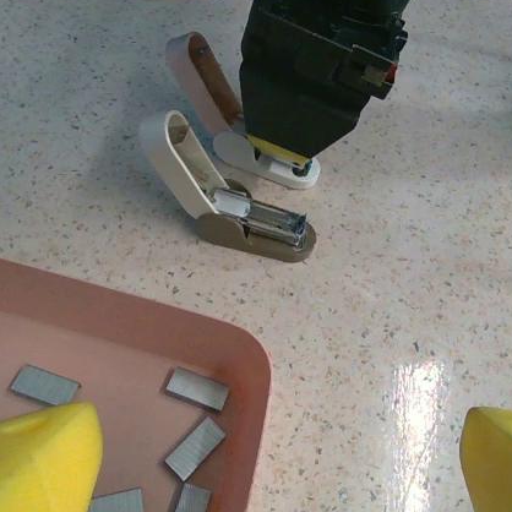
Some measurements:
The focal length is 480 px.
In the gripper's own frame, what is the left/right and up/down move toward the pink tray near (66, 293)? left: 3.5 inches, down: 1.2 inches
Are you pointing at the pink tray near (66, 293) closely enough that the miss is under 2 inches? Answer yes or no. no
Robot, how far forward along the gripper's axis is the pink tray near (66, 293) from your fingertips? 4.0 inches
